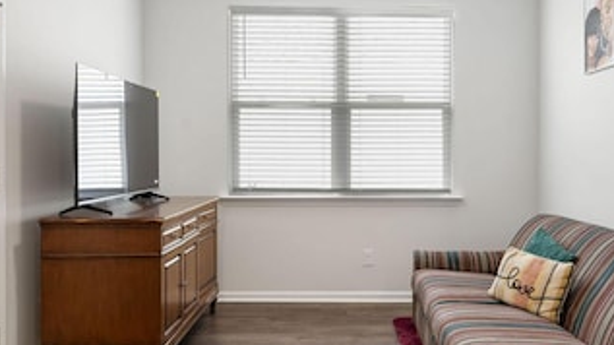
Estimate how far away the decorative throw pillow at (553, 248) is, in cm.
318.0
